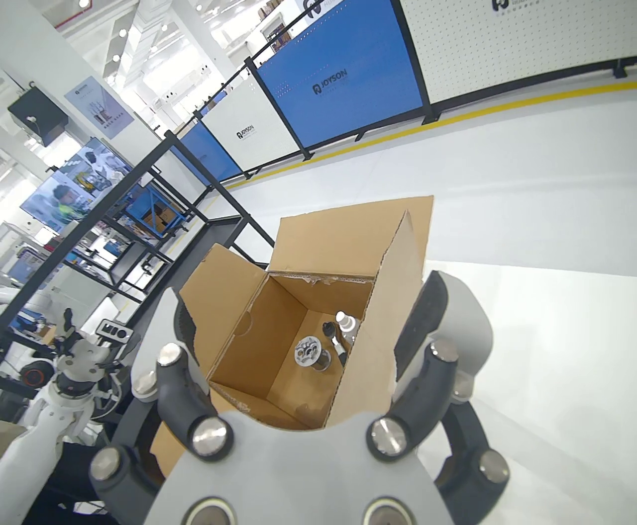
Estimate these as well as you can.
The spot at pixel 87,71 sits 251.4 centimetres from the camera.
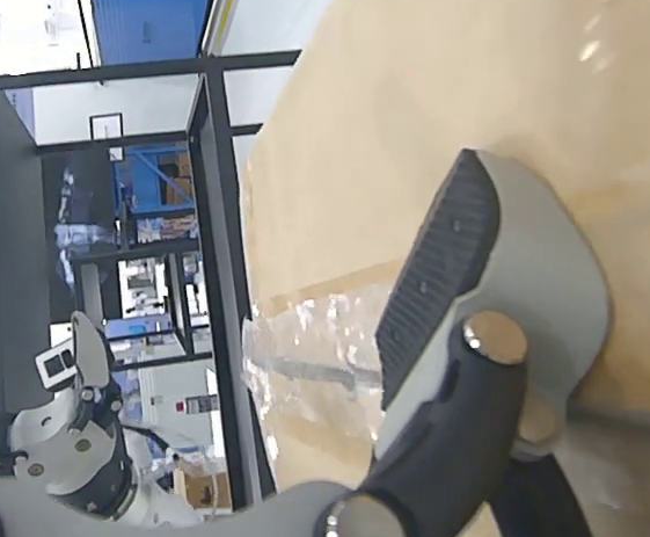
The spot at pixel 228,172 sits 72.8 centimetres from the camera.
